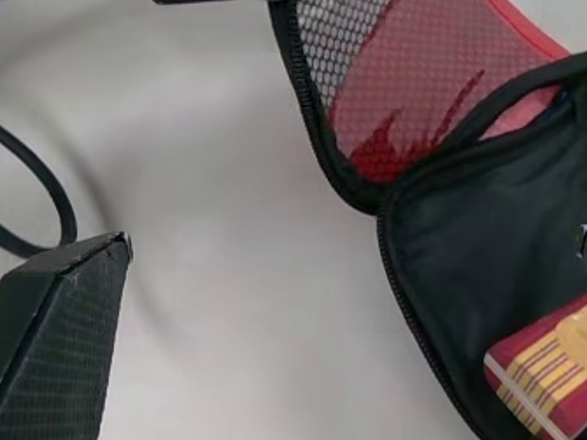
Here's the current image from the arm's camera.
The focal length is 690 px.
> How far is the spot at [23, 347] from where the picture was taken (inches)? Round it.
The depth is 3 inches.
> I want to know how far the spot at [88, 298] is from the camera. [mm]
Depth: 86 millimeters.
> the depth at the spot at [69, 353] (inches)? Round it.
3 inches, roughly.
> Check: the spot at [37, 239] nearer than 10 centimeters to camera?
No
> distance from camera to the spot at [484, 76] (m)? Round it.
Maybe 0.29 meters.
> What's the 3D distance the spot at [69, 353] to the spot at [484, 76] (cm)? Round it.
Best guess: 24 centimeters.
